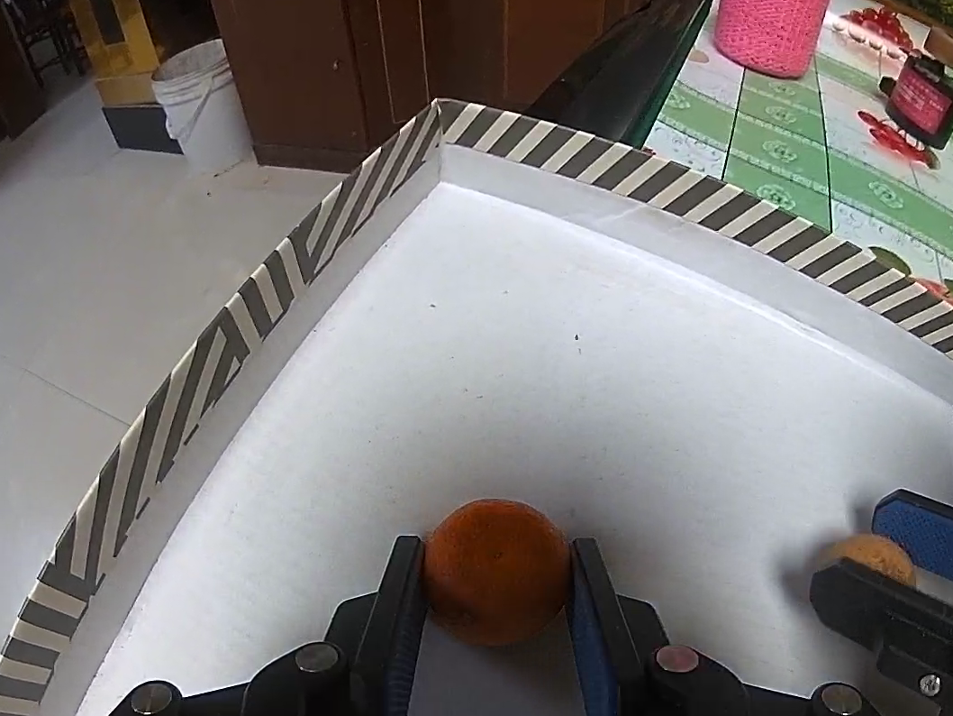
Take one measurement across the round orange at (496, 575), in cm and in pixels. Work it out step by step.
Real size ≈ 3.1 cm
Endpoints: (496, 500), (496, 647)
Size in the image = 647 − 500 = 147 px
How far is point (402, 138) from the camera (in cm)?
15.8
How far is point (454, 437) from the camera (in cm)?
14.6
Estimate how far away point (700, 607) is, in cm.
12.9
